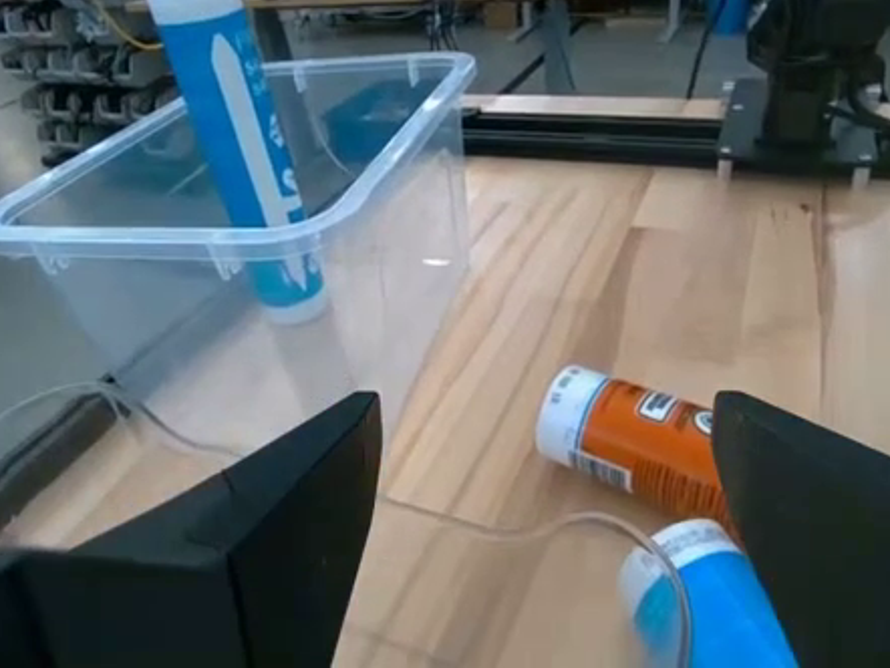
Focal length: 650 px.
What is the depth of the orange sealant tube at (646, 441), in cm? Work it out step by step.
Physical size ~ 4.6 cm
Endpoints: (628, 491), (664, 395)
Size in pixels = sqrt((664 - 628)**2 + (491 - 395)**2) = 103 px
Depth = focal length * physical size / size in pixels = 650 * 4.6 / 103 = 29.0 cm
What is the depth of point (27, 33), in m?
2.624
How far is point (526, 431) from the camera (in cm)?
35.5
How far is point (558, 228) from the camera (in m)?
0.532
